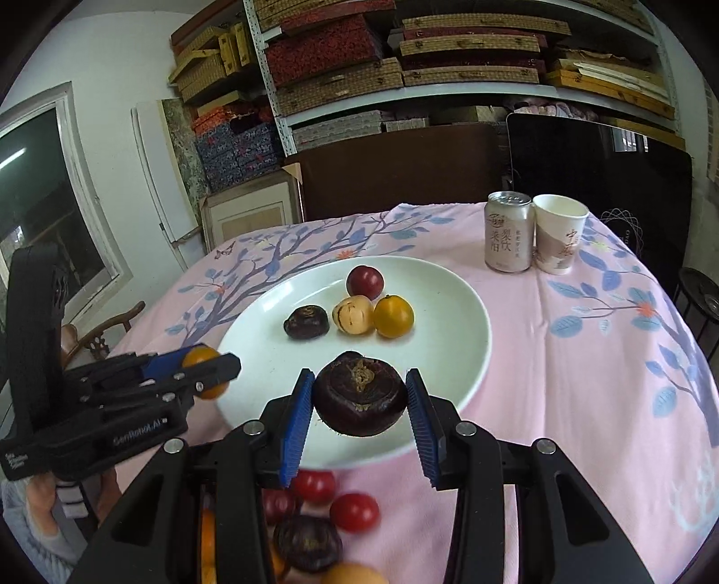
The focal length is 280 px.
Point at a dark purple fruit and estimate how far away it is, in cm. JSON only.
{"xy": [361, 400], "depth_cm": 10.2}
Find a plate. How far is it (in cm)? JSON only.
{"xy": [448, 360], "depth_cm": 21.9}
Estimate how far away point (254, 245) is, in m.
0.554
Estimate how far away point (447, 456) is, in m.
0.069
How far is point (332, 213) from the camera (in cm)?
114.9
